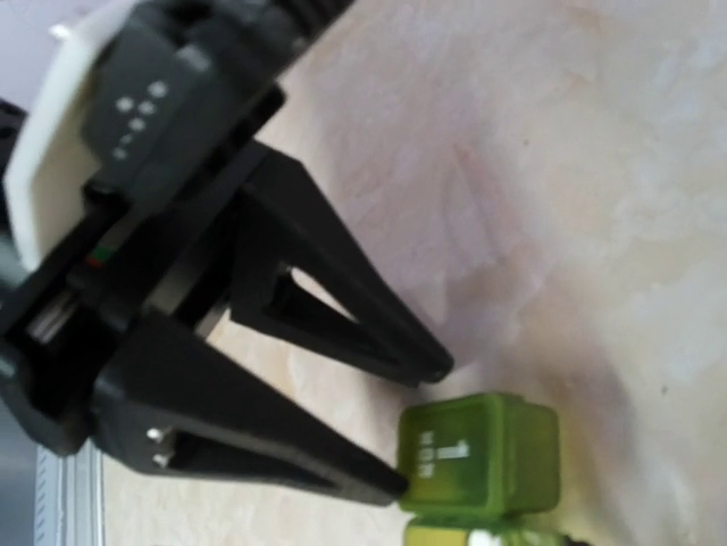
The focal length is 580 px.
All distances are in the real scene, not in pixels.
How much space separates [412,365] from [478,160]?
7.4cm

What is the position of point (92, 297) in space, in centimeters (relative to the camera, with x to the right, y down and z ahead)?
(-5.9, 0.5, 12.2)

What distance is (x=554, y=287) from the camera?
0.518 feet

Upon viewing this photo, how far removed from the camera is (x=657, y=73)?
0.500ft

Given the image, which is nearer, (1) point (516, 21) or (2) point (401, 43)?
(1) point (516, 21)

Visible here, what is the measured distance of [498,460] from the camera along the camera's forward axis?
122 mm

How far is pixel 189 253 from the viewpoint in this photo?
13.8 cm

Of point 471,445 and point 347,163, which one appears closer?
point 471,445

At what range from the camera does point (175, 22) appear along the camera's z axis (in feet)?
0.23

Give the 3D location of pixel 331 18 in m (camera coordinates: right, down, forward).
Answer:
(-0.004, -0.036, 0.079)

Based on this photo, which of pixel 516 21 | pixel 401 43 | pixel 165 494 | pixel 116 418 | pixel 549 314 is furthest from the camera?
pixel 165 494

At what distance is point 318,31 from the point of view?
0.255 feet

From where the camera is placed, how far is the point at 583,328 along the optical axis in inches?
5.82

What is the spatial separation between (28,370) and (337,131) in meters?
0.18

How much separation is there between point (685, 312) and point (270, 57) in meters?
0.11

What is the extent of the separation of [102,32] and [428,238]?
0.461 feet

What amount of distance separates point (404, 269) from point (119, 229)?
102 millimetres

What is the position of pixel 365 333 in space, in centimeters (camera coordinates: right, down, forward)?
(0.2, 1.9, 18.4)

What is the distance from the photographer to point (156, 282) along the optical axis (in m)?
0.13

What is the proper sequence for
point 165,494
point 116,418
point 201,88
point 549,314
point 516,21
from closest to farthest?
1. point 201,88
2. point 116,418
3. point 549,314
4. point 516,21
5. point 165,494

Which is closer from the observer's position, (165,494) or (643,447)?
(643,447)

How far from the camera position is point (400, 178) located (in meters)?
0.22
